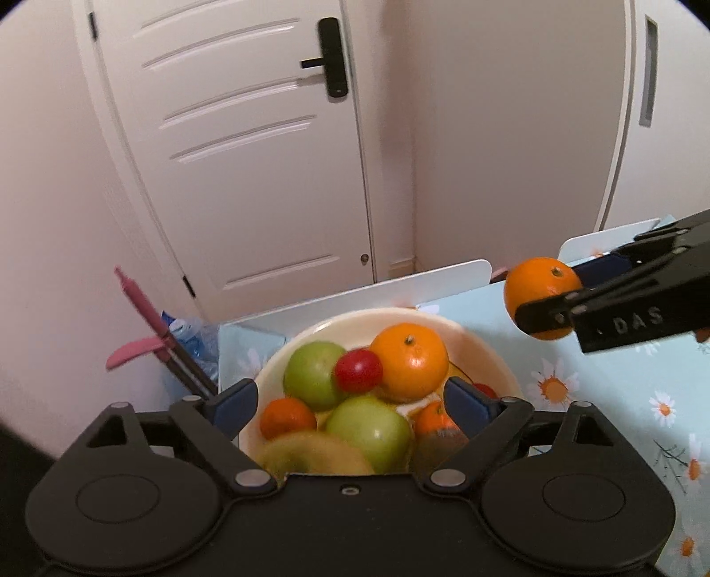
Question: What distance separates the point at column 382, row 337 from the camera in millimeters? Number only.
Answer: 243

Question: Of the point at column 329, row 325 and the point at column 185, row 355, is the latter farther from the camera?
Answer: Yep.

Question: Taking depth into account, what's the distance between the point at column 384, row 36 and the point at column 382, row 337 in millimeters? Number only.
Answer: 1049

